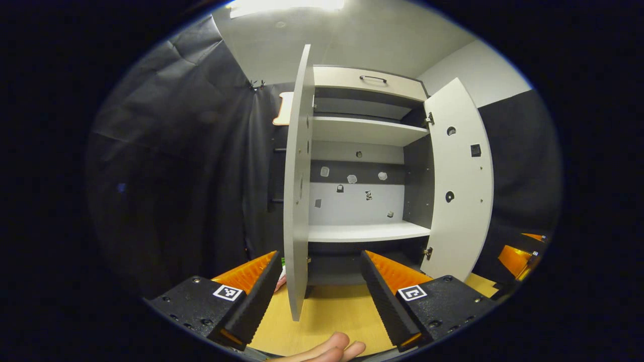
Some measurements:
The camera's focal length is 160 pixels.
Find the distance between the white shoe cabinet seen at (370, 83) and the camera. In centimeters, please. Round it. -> Estimated at 49 centimeters.
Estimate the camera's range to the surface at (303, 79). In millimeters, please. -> It's about 250 millimeters away.
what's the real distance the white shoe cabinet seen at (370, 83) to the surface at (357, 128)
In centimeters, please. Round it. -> The distance is about 23 centimeters.
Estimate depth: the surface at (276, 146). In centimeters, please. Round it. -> I'd estimate 90 centimeters.
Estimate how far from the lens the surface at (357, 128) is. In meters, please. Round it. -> 0.56 meters or so.
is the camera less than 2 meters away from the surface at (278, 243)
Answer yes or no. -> Yes.
